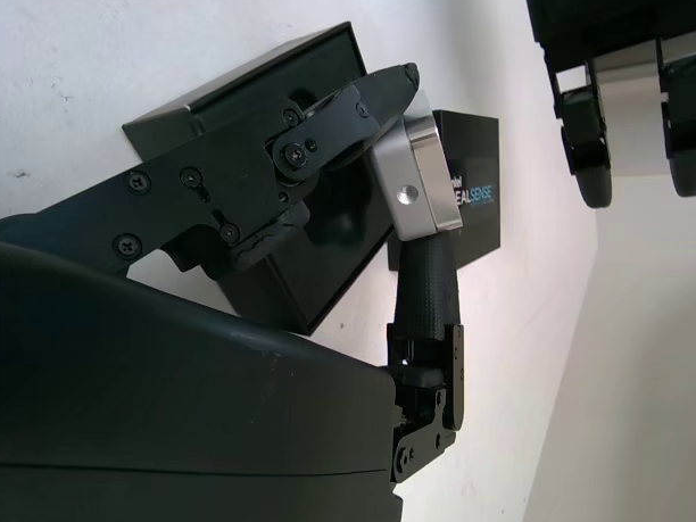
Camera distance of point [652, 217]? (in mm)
1075mm

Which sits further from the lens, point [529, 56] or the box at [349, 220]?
Point [529, 56]

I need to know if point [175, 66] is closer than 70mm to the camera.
No

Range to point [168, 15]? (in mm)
150mm

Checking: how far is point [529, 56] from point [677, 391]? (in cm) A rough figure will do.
74cm

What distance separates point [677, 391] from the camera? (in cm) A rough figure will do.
83cm

